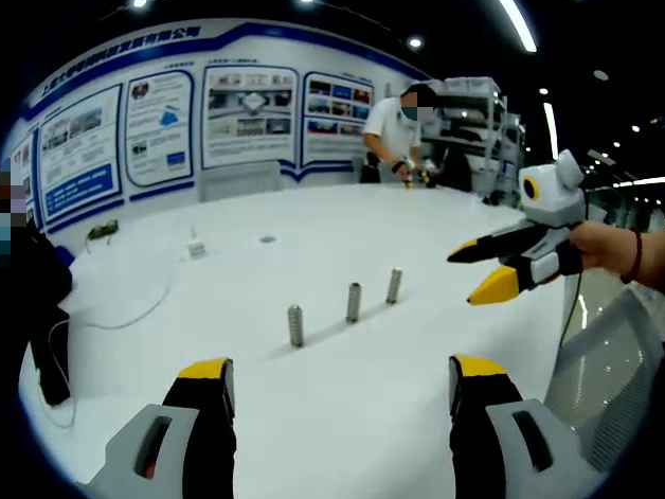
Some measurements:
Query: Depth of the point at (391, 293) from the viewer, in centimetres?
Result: 32.2 centimetres
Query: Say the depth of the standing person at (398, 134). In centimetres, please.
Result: 137.2 centimetres
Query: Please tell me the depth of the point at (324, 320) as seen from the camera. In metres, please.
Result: 0.291 metres
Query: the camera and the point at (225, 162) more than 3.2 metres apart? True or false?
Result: false
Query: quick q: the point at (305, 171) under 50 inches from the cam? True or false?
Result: false
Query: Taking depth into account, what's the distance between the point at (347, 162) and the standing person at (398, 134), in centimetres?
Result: 128.3 centimetres
